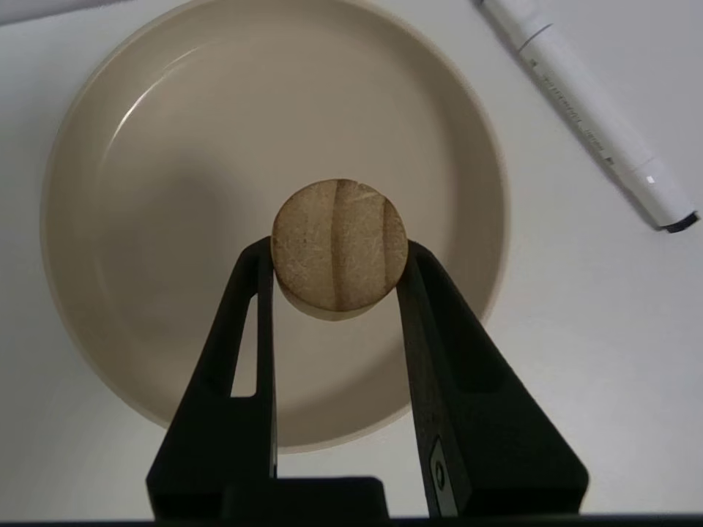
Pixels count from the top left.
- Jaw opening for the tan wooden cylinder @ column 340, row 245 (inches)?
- 1.2 inches
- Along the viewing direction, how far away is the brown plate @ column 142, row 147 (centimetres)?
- 24.5 centimetres
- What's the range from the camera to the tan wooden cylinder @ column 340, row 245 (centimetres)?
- 10.7 centimetres
